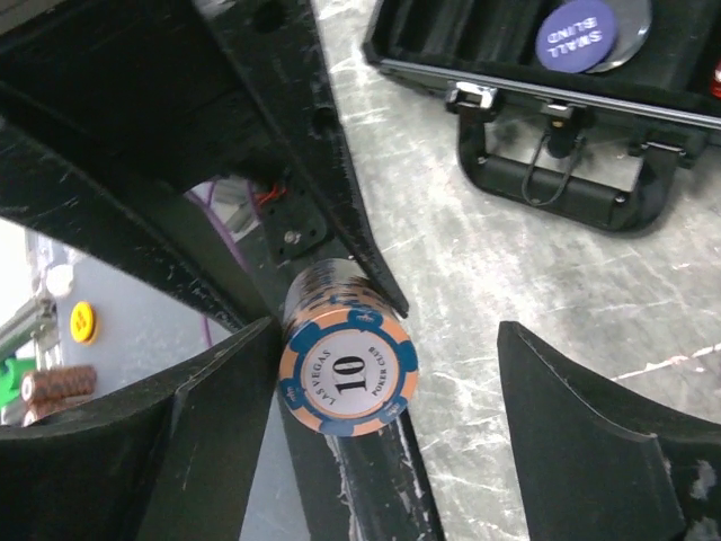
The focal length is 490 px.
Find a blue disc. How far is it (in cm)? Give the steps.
Location: (578, 28)
Endpoints: (537, 36), (616, 36)
Size in the image = 616 - 537 = 79 px
Physical size ≈ 4.8 cm
Depth = focal length · physical size / size in the image = 490 · 4.8 / 79 = 29.8 cm
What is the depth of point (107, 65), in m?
0.10
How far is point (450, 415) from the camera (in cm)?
35.0
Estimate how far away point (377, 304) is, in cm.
14.8
